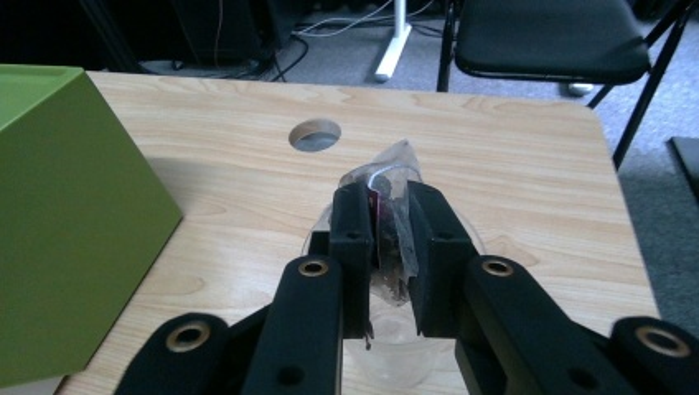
The distance between the lens and pixel [177, 35] is 139.6 centimetres.
The distance between the lens and pixel [556, 252] is 23.2 centimetres.
Pixel [150, 218] has a depth from the camera of 24.9 centimetres.
For pixel [172, 262] versus pixel [70, 269], closer to the camera is pixel [70, 269].
distance from pixel [134, 191] to pixel [556, 252] is roughly 27.9 centimetres
The range from the camera to pixel [566, 257] is 22.9 centimetres.
